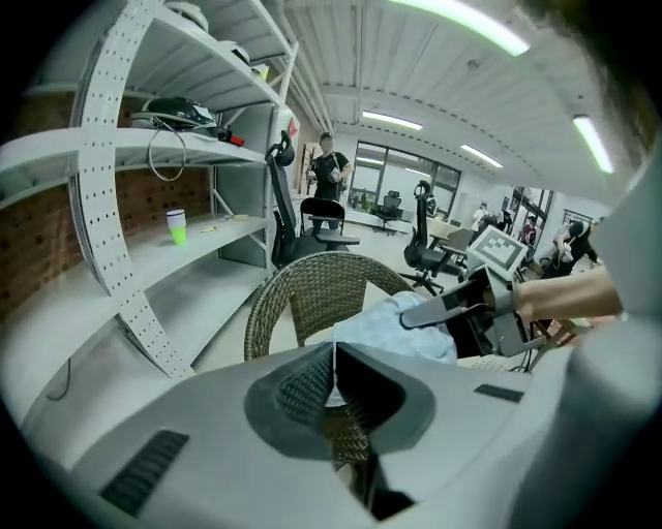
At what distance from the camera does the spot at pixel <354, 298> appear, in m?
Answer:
Approximately 0.536 metres.
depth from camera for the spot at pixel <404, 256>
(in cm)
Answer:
The depth is 154.2 centimetres.
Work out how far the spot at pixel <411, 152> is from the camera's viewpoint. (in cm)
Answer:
It's about 361.5 centimetres away.
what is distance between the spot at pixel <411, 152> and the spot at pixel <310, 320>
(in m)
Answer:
Around 5.262 metres.
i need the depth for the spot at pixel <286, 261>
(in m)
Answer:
0.921 metres.
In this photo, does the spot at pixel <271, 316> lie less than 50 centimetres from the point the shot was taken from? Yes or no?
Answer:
Yes.
